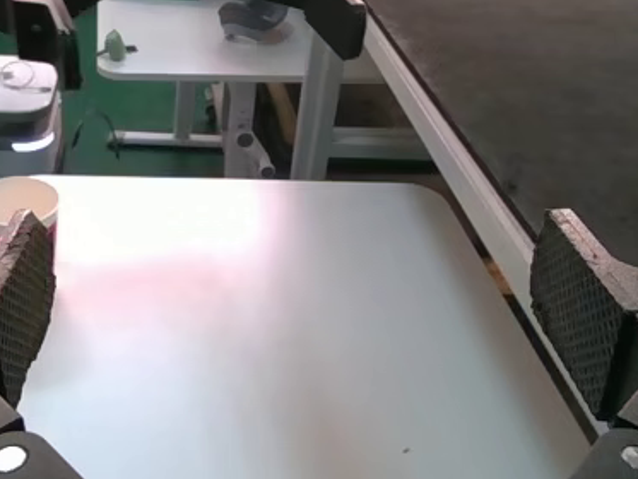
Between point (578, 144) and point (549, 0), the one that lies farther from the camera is point (549, 0).
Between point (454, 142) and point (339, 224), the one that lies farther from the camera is point (339, 224).
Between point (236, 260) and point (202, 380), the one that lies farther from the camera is point (236, 260).
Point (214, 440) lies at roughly 63.8 centimeters from the camera.
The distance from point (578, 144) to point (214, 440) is 43.1 centimeters.
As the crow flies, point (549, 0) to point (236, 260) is 61.2 centimeters.
